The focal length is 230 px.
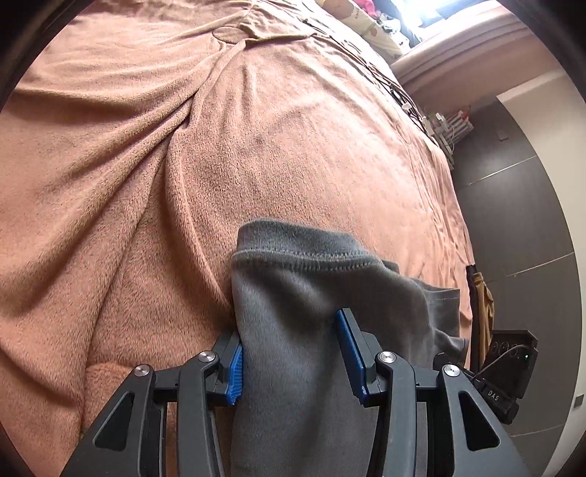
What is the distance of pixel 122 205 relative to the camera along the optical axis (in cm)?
9.0

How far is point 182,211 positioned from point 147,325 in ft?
0.204

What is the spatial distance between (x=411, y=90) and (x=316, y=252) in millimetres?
1681

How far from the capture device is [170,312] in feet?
0.313

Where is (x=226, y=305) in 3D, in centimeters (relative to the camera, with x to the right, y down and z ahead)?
(-3.5, 2.6, 11.2)

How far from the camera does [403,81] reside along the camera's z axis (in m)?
1.041

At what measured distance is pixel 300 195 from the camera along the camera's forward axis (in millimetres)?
170

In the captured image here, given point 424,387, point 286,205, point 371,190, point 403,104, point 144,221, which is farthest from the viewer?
point 403,104

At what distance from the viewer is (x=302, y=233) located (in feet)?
0.413

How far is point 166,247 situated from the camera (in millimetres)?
103

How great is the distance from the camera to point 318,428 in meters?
0.093

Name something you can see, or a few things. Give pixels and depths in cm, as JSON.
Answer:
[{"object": "blanket", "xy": [147, 165], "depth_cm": 10.2}, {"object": "grey garment", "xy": [293, 286], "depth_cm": 11.1}]

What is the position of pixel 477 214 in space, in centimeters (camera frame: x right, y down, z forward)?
(123.9, -27.6, 113.8)

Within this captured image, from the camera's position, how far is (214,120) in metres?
0.139

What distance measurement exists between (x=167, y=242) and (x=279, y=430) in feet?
0.359

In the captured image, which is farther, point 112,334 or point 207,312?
point 207,312

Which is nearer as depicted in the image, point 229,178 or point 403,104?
point 229,178

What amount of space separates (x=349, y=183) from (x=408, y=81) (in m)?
1.524
